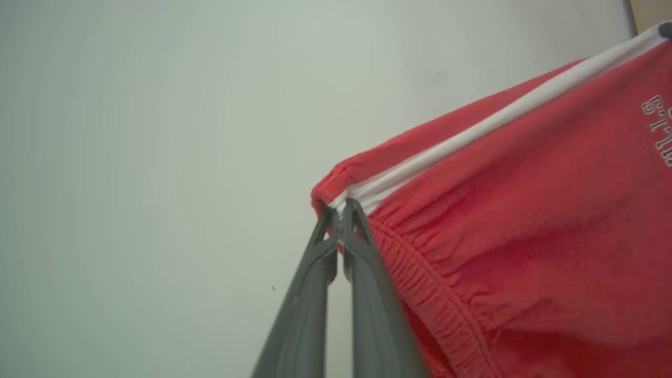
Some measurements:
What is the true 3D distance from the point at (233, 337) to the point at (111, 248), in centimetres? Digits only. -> 22.8
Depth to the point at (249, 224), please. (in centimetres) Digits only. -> 41.2
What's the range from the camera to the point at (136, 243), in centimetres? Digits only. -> 37.3
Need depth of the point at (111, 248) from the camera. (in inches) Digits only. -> 14.6
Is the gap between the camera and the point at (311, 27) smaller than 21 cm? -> nope
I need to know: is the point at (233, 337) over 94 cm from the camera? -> nope
